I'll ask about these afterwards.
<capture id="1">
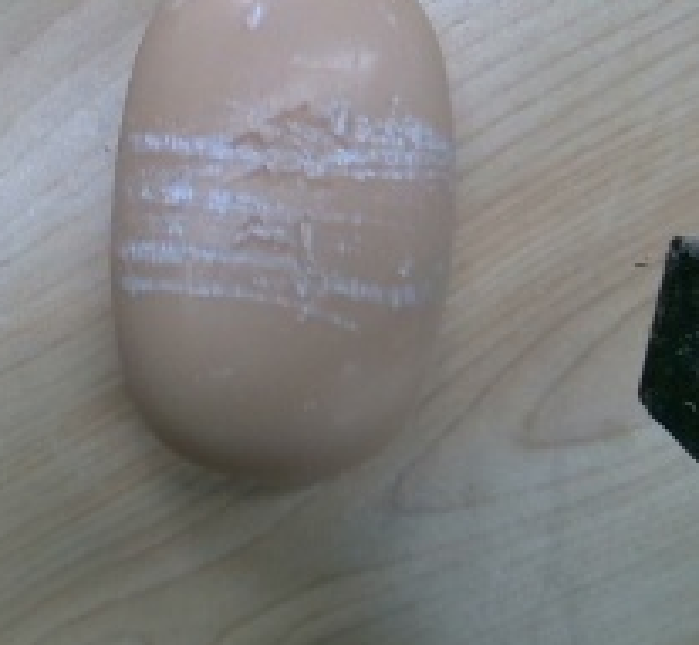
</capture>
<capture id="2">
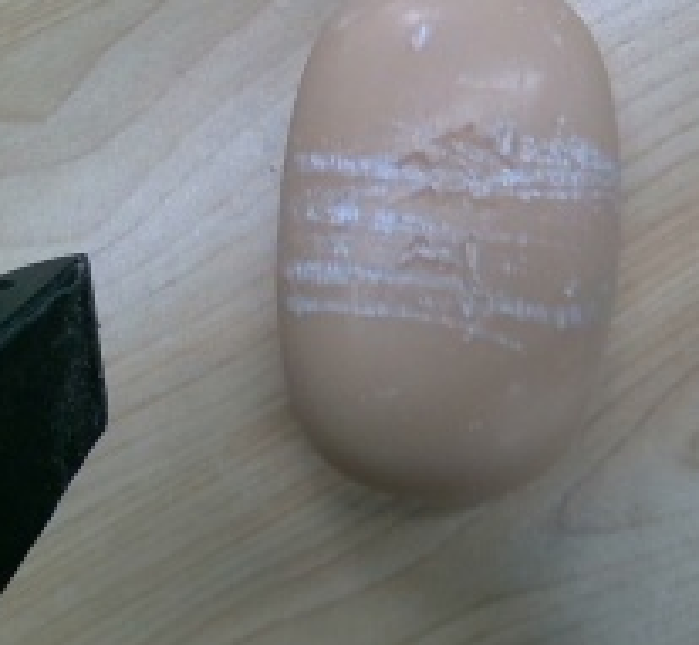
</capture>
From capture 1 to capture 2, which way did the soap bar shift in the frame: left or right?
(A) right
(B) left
(A)
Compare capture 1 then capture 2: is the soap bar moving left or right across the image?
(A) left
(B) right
(B)
